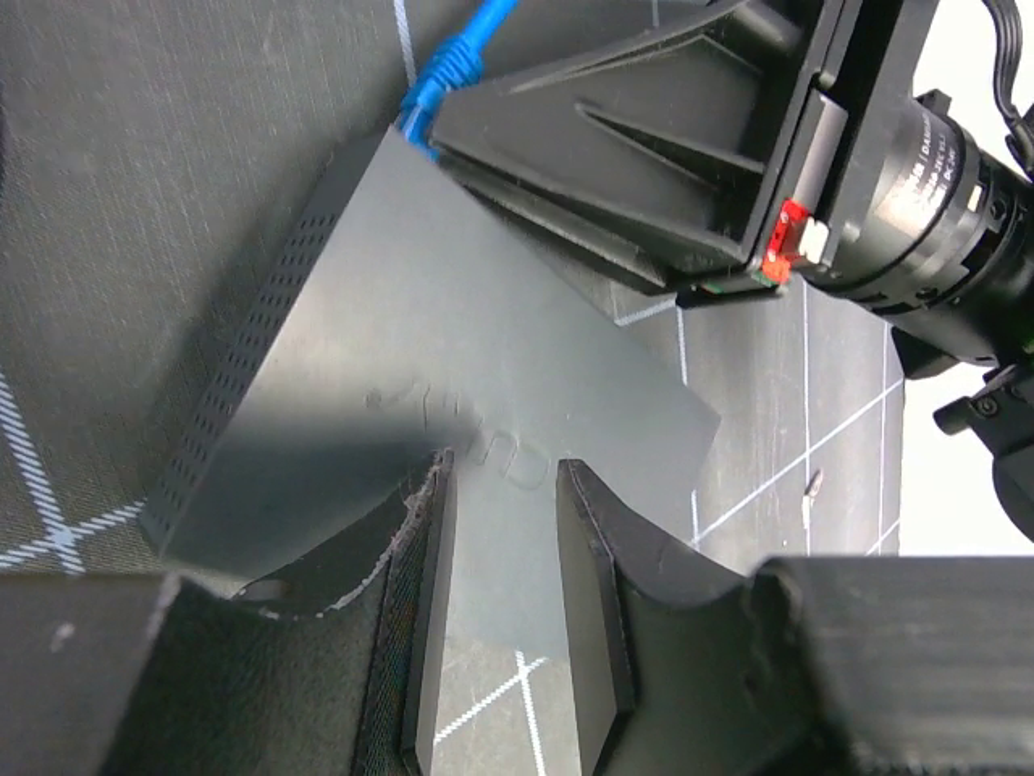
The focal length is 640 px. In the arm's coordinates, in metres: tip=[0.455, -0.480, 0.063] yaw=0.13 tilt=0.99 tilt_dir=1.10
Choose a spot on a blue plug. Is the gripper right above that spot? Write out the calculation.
Blue plug: pixel (454, 68)
Spot straight below the gripper: (472, 460)
Gap right in the image ~ 0.001 m
Gap up in the image ~ 0.096 m
Image right, in the arm's axes = (cos(yaw), sin(yaw)) = (cos(0.13), sin(0.13)) = (0.992, 0.130)
Image up, in the arm's axes = (-sin(yaw), cos(yaw)) = (-0.130, 0.992)
Move = gap right * image right + gap up * image up = 0.001 * (0.992, 0.130) + 0.096 * (-0.130, 0.992) = (-0.011, 0.095) m
Target = tip + move = (0.455, -0.480) + (-0.011, 0.095) = (0.444, -0.385) m
Length of the move = sqrt((-0.011)**2 + 0.095**2) = 0.096 m
Lined up (within 0.02 m)? 0.096 >= 0.02, so no
